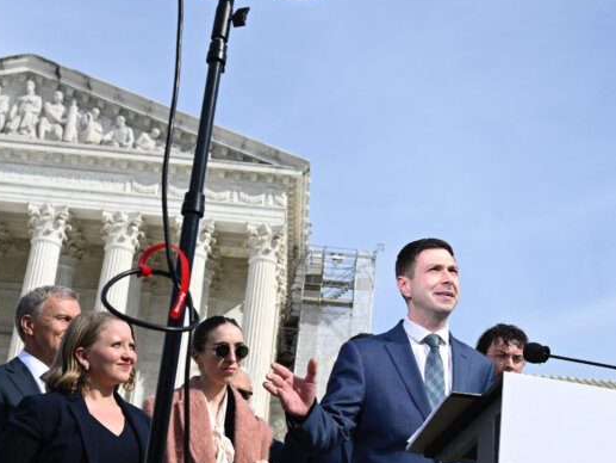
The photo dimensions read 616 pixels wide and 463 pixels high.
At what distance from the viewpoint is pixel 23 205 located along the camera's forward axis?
33.2 meters

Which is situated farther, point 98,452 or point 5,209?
point 5,209

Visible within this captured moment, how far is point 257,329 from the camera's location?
31190mm

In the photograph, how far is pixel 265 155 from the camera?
3373 centimetres

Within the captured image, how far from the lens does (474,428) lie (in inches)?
127

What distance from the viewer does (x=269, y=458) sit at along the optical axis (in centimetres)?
561

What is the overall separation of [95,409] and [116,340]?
0.30 metres

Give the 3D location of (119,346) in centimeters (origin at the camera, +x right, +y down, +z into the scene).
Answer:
(-79, 49, 430)

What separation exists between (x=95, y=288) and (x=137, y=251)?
3420 millimetres

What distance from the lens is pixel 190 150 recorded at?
3329 cm

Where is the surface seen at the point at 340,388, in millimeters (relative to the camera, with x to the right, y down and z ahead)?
(136, 651, 4057)

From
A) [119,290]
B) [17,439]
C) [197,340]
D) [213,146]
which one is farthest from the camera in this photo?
[213,146]

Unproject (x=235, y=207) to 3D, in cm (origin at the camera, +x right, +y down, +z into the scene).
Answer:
(-236, -79, 3330)

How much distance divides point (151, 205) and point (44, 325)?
2788 centimetres

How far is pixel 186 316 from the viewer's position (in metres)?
2.88

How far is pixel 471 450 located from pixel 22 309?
271 centimetres

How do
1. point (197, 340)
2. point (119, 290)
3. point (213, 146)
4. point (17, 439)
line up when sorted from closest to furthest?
1. point (17, 439)
2. point (197, 340)
3. point (119, 290)
4. point (213, 146)

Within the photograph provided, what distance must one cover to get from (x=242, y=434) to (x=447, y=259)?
4.69ft

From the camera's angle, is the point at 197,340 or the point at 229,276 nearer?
the point at 197,340

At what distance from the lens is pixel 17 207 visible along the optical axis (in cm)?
3332

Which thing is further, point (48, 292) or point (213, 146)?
point (213, 146)

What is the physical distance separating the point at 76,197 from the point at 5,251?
525cm

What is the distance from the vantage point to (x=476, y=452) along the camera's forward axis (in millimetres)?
3542
